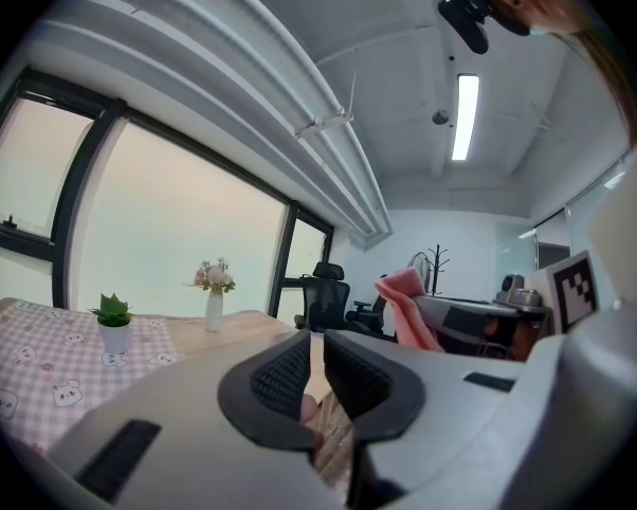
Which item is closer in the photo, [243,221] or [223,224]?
[223,224]

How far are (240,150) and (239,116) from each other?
22.7cm

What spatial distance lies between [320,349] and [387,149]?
305.9 cm

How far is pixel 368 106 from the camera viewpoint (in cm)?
162.2

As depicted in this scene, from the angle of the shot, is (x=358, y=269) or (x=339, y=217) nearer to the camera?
(x=339, y=217)

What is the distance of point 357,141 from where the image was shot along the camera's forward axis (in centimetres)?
97.8

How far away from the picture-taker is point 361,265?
9.905 ft

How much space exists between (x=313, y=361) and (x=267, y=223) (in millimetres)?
1272

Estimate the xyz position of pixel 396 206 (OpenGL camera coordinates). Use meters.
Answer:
(1.533, 0.947, -2.893)

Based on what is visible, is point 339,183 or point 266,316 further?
point 339,183

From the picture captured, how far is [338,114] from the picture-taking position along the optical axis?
0.752 metres

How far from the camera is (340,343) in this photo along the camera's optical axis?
3.57 inches

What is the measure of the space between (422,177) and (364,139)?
4.742 feet

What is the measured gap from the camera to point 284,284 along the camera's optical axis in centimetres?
166.7

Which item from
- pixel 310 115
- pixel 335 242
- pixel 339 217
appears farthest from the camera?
pixel 335 242

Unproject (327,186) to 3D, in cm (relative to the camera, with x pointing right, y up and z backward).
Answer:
(9.8, 74.2, -164.8)

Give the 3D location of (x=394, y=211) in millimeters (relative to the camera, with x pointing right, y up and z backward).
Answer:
(1482, 859, -2897)

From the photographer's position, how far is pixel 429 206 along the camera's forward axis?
8.346 ft

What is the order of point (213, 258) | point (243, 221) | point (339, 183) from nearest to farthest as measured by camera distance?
point (213, 258) → point (243, 221) → point (339, 183)

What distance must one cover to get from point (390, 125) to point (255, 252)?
2.549m

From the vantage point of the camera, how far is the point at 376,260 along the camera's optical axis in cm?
291.6

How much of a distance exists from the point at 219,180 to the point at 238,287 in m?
0.905

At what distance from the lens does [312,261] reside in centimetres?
212.6
